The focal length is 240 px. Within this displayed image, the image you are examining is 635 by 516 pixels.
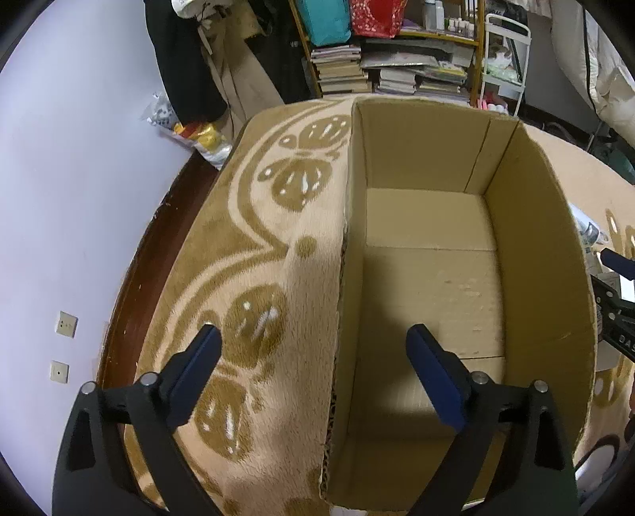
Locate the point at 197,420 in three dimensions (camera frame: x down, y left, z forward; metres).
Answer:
(0.171, 0.124, 0.197)

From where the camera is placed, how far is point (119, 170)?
67.6 cm

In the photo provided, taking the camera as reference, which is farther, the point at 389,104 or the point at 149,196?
the point at 149,196

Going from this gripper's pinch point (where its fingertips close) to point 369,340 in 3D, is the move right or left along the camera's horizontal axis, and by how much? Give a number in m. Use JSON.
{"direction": "right", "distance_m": 0.046}

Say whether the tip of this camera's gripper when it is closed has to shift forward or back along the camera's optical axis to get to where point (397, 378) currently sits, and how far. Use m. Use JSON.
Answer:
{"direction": "forward", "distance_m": 0.040}

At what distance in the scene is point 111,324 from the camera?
72.9cm

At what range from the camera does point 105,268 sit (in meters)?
0.707

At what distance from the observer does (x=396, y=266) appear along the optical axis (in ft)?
0.687

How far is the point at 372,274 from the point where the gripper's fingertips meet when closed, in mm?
98

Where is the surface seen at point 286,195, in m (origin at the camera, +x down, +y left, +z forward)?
(-0.079, 0.034, 0.297)

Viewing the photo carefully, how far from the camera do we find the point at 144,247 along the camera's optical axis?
0.863 m

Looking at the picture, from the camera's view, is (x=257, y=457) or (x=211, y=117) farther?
(x=211, y=117)

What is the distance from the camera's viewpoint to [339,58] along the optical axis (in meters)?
0.689

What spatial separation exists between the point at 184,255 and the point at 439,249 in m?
0.308

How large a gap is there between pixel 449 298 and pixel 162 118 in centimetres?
102.3

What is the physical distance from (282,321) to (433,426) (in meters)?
0.166

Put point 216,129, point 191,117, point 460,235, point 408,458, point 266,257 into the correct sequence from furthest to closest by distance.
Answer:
point 216,129
point 191,117
point 266,257
point 460,235
point 408,458

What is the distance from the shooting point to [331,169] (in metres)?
0.295

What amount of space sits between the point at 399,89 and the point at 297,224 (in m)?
0.909

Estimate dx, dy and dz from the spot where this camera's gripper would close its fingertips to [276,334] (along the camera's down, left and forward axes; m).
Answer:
(0.035, 0.034, 0.089)

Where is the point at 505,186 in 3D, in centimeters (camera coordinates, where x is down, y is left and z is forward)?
(-6.6, -17.5, 16.6)

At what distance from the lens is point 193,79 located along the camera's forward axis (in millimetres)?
603

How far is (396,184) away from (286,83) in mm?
934

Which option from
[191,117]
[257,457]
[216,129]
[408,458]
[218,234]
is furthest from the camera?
[216,129]

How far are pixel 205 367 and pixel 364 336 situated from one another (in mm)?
137

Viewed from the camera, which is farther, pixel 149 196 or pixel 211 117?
pixel 149 196

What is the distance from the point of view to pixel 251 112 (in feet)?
2.842
